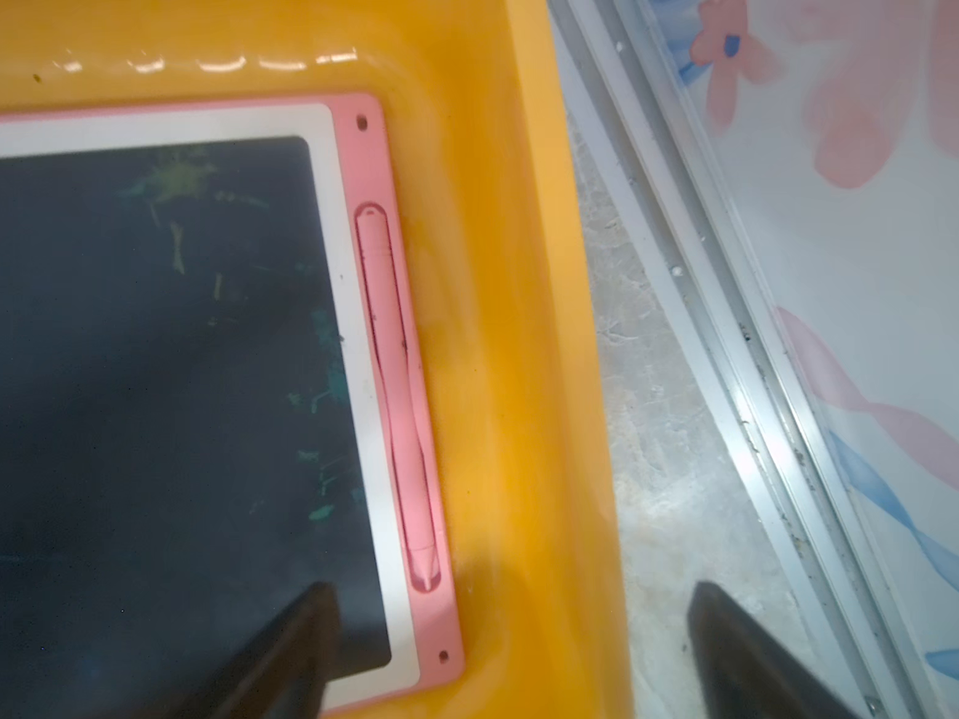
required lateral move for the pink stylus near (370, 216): left
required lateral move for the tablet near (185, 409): left
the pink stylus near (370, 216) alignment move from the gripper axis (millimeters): 52 to the left, 69 up
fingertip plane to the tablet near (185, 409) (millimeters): 49
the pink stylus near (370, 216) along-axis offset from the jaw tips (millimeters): 81
